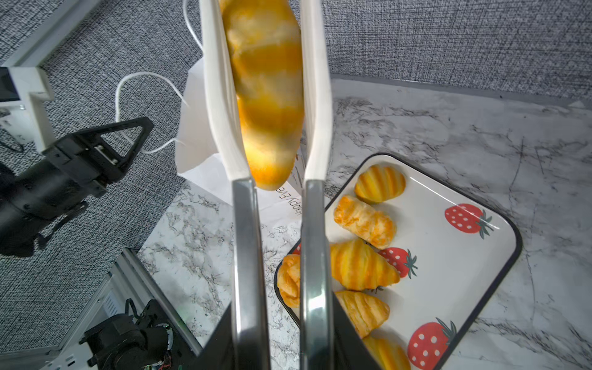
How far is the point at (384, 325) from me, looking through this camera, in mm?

337

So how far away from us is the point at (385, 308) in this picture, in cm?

31.6

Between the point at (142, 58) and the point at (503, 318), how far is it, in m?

0.871

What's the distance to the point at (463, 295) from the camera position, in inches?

12.4

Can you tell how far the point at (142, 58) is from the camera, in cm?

53.9

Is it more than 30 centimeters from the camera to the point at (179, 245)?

yes

